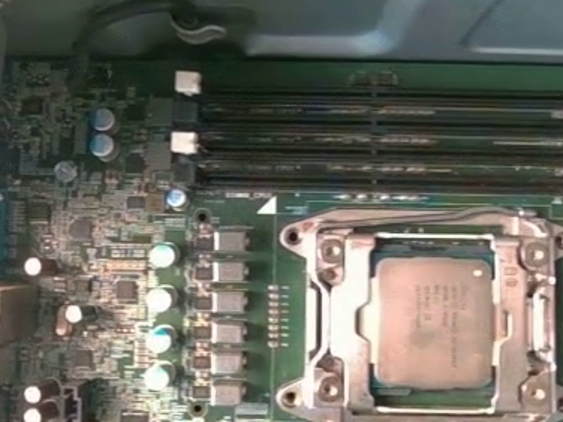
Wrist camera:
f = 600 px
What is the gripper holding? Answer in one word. Nothing
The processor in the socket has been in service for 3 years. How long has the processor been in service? 3 years
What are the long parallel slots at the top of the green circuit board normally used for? They are normally used for plugging in memory modules.
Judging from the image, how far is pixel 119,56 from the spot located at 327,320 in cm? 11.8
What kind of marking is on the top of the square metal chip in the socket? It has several lines of small printed or etched text.
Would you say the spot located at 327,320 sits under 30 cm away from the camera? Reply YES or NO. YES
